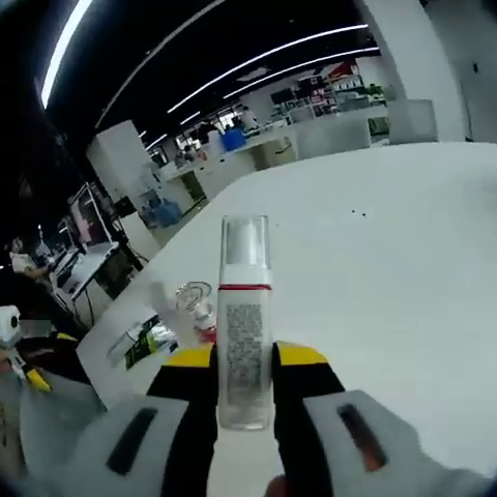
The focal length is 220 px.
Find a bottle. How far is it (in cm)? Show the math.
Pixel: (245, 276)
Edges: (217, 322), (271, 322)
Apparent size = 271 - 217 = 54 px
Physical size ~ 2.6 cm
Depth = focal length * physical size / apparent size = 220 * 2.6 / 54 = 10.6 cm
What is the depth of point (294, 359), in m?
0.088
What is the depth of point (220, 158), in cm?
266.0
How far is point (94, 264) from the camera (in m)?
0.622
